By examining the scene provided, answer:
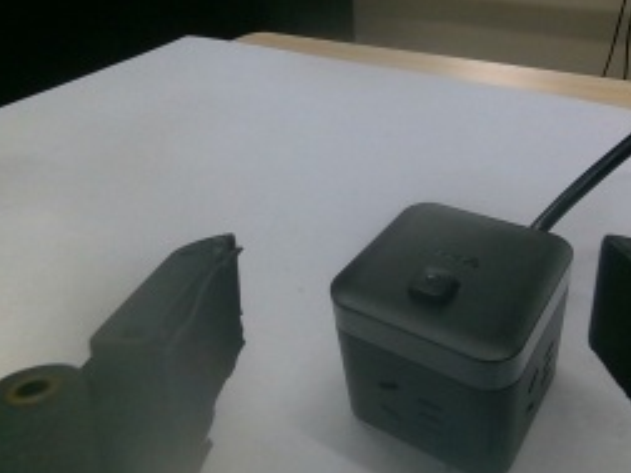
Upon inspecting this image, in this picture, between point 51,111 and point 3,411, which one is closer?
point 3,411

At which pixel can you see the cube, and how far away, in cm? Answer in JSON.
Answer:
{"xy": [449, 321], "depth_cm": 14.3}

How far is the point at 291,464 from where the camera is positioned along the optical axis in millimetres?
182

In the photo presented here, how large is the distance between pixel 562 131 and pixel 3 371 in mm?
325

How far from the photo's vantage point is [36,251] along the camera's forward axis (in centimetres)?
31.2

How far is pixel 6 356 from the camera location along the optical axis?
24.7cm

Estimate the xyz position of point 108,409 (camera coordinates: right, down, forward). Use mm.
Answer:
(-26, 22, 72)

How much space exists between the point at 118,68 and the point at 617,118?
46.1 cm

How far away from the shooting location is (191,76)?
0.514 metres

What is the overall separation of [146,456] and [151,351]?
0.015m

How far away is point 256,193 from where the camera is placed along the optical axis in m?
0.326

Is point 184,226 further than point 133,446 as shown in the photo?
Yes

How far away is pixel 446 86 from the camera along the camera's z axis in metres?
0.411

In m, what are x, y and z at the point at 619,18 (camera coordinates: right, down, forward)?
(0.729, -0.523, 1.232)

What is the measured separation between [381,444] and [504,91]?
300 millimetres

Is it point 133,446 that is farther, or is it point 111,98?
point 111,98

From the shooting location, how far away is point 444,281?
0.152 metres

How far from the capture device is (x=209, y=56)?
553 mm
